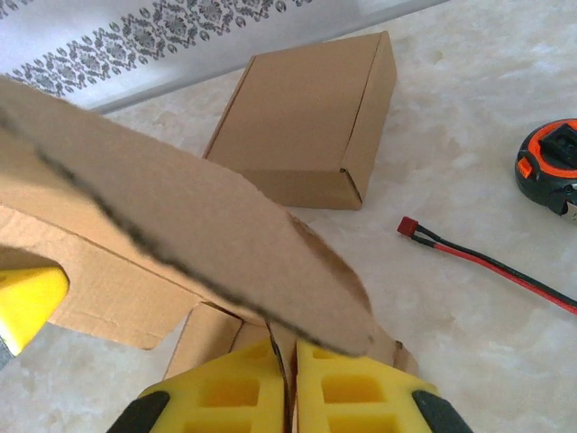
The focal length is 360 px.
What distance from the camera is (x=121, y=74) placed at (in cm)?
56.9

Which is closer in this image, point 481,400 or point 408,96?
point 481,400

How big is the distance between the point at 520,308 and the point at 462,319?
3.5 cm

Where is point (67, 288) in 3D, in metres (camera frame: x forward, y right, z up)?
(0.184, -0.116, -0.035)

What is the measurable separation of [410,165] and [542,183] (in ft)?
0.330

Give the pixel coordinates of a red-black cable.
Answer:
[487, 262]

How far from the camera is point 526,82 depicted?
11.49 inches

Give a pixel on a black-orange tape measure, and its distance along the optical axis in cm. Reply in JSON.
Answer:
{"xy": [554, 162], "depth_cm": 21.9}

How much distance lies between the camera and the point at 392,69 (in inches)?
13.41

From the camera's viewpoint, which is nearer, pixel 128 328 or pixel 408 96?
pixel 128 328

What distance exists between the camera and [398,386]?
0.066 m

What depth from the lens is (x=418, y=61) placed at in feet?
1.165

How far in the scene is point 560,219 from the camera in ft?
0.765

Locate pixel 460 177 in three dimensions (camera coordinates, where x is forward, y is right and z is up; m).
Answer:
(0.278, 0.135, 0.034)

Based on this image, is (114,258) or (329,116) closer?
(114,258)

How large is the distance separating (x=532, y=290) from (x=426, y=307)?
2.49 inches

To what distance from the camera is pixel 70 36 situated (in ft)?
1.712

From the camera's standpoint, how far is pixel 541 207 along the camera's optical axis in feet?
0.793

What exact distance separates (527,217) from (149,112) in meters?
0.513
